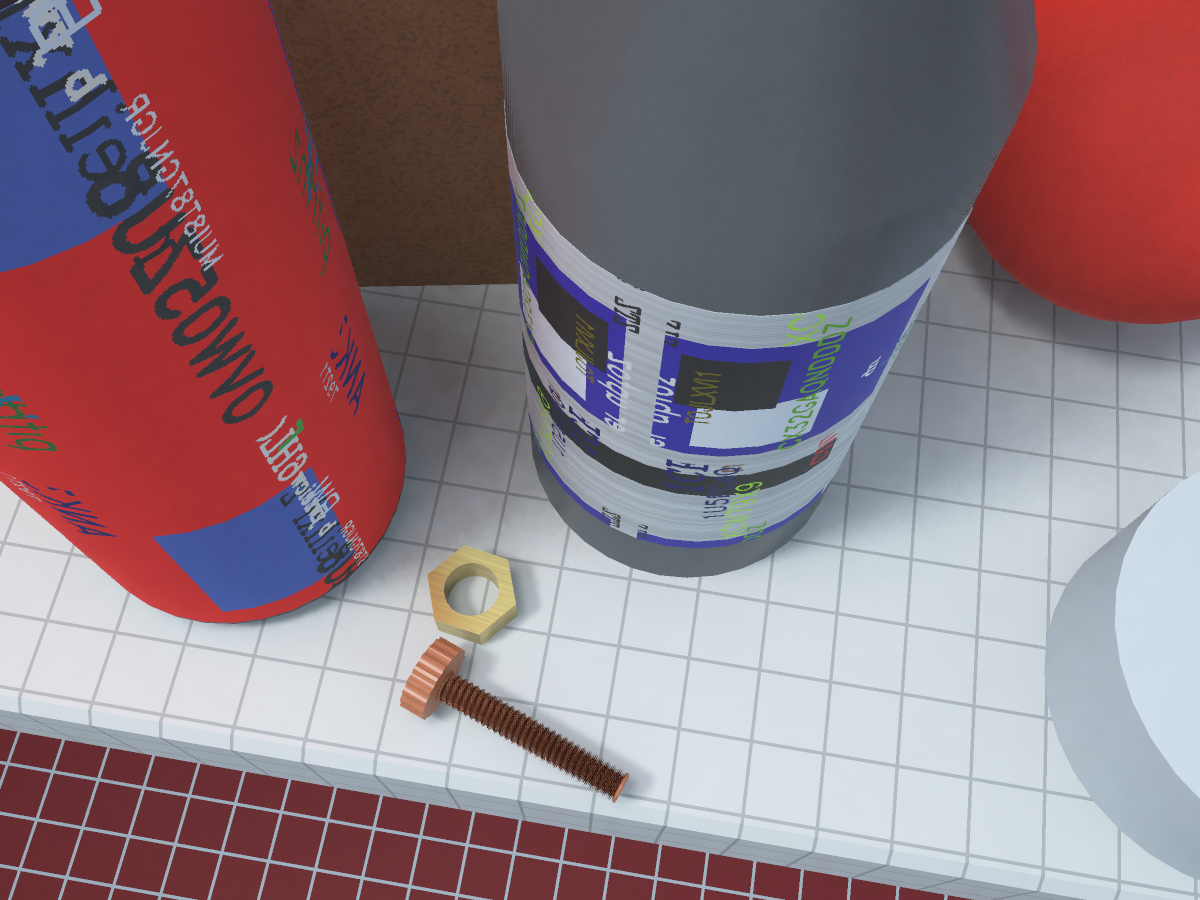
Say how far the nut at (464, 569) is from point (241, 410).
Answer:
2.6 inches.
How far is point (260, 537) from where the picture was taken?
Answer:
6.4 inches.
Which is the more distant of point (1004, 689) and point (226, 563)?
Answer:
Point (1004, 689).
Answer this for the image: point (860, 183) closer to the camera than the bolt at (499, 717)? Return a boolean.
Answer:
True
quick q: point (1047, 897) farther from cam than point (241, 410)? Return a boolean.
Answer:
True
If I drew a straight line from the bolt at (499, 717) to point (539, 499), how long would it be?
Answer:
1.5 inches.
please estimate depth for point (539, 499)
Answer:
8.1 inches.
